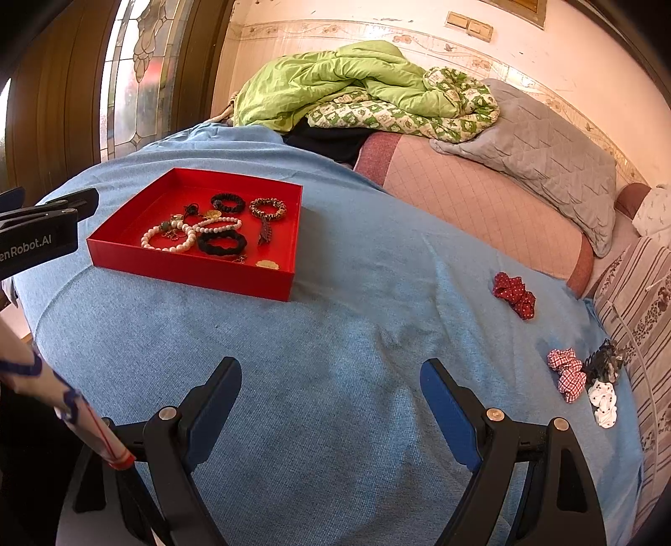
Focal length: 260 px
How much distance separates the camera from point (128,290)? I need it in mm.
I'd estimate 195 millimeters.
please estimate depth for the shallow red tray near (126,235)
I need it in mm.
Depth: 245 millimeters.
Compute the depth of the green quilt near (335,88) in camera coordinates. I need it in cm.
It's 61.6 centimeters away.
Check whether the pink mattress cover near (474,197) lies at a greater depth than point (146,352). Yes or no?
yes
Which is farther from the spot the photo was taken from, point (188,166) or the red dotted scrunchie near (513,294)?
The farther one is point (188,166).
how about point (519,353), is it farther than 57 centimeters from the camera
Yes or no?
no
